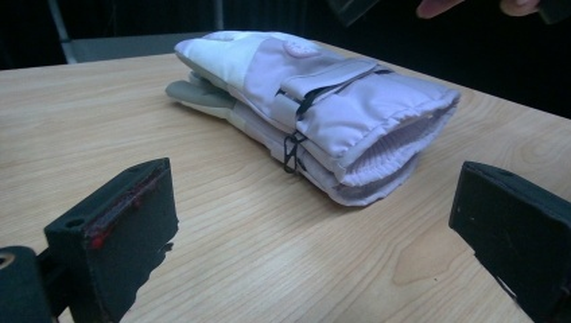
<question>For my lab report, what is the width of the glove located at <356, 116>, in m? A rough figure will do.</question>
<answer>0.09</answer>
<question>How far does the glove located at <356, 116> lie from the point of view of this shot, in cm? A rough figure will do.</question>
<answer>16</answer>
